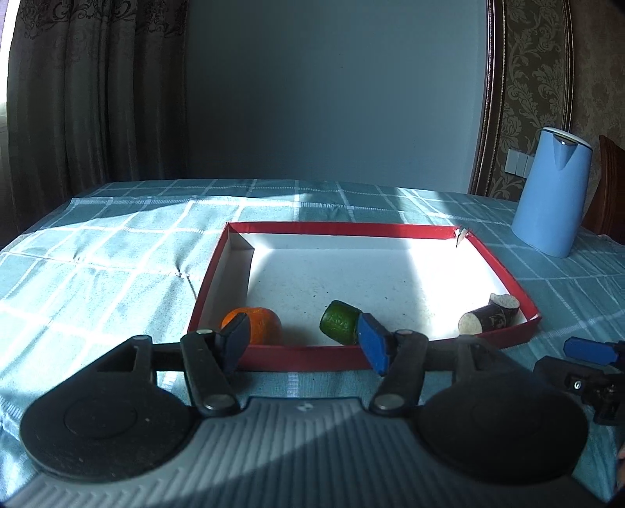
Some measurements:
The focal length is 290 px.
depth to the point at (549, 247):
399 mm.
nearest to cam (the point at (153, 27)|the point at (485, 229)):
The point at (485, 229).
pixel of the red-walled tray:
(297, 358)
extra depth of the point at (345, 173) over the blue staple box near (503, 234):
No blue staple box in view.
camera depth of the orange:
193 mm.
